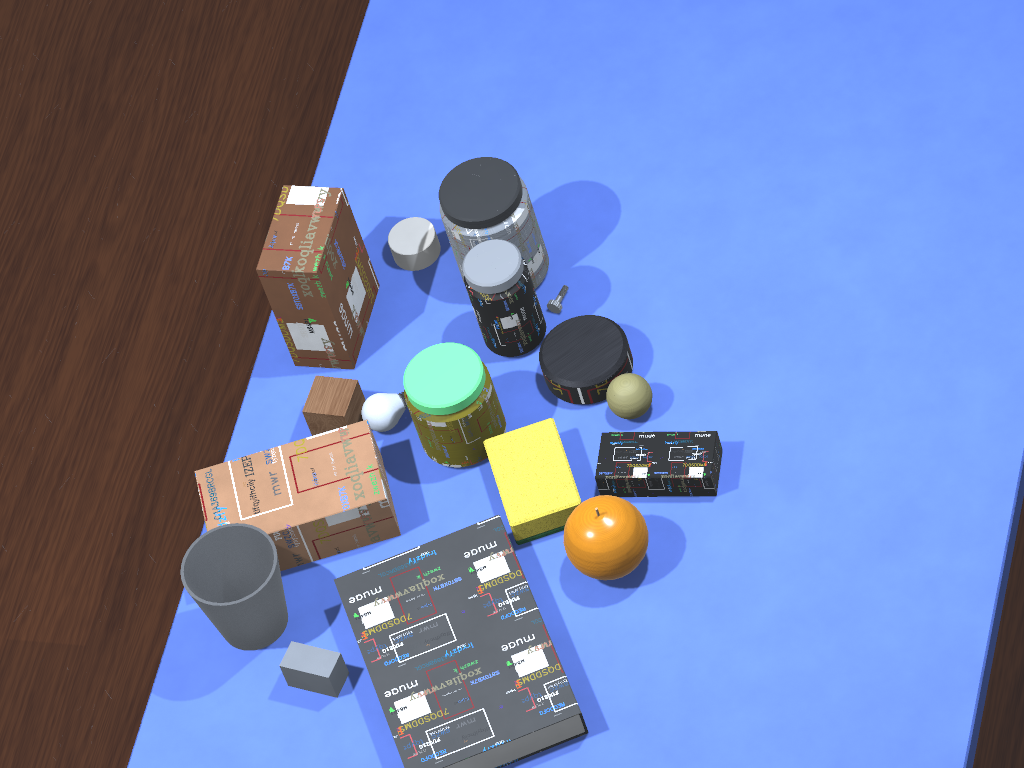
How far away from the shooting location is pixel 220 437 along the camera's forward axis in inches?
198.97

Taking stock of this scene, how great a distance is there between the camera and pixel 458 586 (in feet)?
12.767

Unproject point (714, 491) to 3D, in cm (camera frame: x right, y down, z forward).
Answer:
(18.5, 9.8, 392.8)

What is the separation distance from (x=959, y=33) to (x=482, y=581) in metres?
0.767

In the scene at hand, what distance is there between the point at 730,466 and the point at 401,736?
16.01 inches

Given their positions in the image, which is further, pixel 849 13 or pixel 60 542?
pixel 60 542

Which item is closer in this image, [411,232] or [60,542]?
[411,232]

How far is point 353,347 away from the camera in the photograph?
4105mm

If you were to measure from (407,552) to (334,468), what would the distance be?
0.110 metres

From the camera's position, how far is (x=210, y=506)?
3971 millimetres

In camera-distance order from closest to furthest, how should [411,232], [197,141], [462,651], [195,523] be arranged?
[462,651] → [411,232] → [195,523] → [197,141]

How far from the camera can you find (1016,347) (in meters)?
3.966

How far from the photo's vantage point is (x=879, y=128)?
4158mm

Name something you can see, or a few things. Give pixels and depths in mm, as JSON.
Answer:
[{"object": "jar", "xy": [452, 404], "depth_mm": 3939}, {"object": "bolt", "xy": [555, 303], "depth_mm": 4092}]

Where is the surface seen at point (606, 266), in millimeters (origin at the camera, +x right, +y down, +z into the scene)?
(90, -112, 4125)

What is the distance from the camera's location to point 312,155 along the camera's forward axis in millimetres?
5291

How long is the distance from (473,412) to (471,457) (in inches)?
2.37

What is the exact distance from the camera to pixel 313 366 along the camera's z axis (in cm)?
412.3
